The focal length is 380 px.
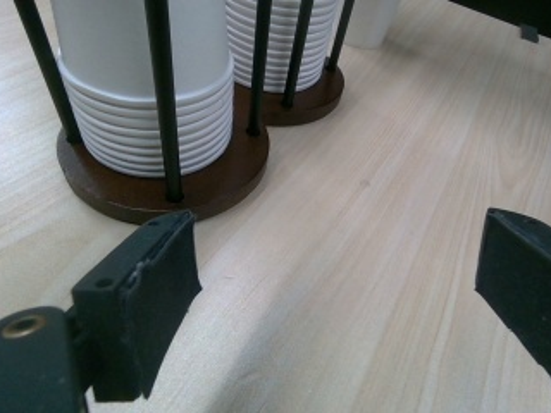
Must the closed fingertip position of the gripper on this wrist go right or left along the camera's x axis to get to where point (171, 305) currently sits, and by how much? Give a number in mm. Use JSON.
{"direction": "left", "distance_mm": 41}

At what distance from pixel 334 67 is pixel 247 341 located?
0.21 meters

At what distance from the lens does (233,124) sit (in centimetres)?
21.8

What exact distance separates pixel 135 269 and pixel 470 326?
15.6 centimetres

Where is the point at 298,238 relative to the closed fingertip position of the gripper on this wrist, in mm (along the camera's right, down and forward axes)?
(-6, 8, 73)

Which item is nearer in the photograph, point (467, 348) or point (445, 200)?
point (467, 348)

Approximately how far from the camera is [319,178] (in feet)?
0.71

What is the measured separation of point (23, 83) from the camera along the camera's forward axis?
0.24 m

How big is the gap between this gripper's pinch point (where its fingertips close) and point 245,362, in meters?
0.07

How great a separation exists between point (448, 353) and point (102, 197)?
0.17 m

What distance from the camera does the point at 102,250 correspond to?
0.17 meters

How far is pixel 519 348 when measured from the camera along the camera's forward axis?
16.0cm

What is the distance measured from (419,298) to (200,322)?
0.10 meters

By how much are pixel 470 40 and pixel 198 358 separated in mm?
428

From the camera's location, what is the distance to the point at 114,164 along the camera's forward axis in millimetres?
180

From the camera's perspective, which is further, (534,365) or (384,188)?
(384,188)

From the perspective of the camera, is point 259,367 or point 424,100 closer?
point 259,367

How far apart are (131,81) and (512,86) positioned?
13.46 inches

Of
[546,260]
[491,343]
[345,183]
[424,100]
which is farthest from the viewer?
[424,100]

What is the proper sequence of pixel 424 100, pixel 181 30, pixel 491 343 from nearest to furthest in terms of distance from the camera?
pixel 181 30, pixel 491 343, pixel 424 100

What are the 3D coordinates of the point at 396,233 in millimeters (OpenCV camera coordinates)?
(65, 14, 196)

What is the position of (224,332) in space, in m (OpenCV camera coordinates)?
(-0.020, 0.050, 0.150)

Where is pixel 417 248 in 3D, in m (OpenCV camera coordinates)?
(0.075, 0.022, 0.191)

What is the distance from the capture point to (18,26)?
0.28 metres

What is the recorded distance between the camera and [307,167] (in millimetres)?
220

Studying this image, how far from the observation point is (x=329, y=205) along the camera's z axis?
203mm

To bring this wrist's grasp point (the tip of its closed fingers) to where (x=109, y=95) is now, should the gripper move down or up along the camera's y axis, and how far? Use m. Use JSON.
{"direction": "up", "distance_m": 0.051}
